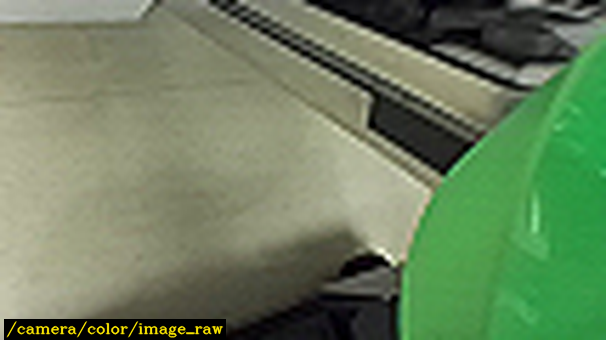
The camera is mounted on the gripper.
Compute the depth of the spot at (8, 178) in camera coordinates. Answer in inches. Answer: Approx. 32.2 inches
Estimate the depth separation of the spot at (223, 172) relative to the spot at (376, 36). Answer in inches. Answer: Approx. 23.4 inches
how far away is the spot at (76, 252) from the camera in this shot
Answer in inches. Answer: Approx. 33.5 inches
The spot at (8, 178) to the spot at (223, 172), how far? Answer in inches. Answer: Approx. 13.5 inches
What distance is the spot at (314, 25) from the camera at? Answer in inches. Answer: Approx. 18.2 inches
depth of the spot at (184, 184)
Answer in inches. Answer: Approx. 37.4 inches
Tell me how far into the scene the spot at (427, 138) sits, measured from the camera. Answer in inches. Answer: Approx. 13.6 inches
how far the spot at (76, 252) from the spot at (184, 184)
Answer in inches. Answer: Approx. 8.0 inches
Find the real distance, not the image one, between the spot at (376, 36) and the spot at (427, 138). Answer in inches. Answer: Approx. 4.0 inches
